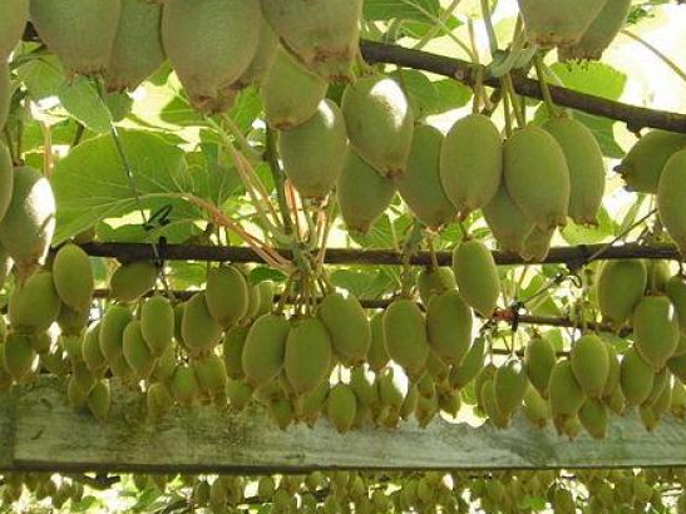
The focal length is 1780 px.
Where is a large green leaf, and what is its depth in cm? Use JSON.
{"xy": [110, 182], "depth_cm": 129.4}
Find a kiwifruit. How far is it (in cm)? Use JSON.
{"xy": [213, 33], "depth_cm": 78.9}
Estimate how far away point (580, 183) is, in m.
0.969
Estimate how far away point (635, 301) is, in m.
1.332
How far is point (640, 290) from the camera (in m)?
1.327
